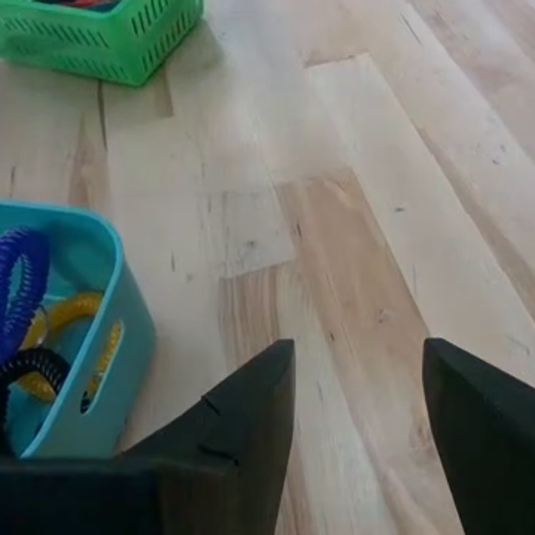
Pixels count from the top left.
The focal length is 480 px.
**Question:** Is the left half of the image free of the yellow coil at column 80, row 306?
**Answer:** No.

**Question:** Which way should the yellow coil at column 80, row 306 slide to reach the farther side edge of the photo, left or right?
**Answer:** Right.

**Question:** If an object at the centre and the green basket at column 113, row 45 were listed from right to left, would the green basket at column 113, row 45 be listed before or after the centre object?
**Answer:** After.

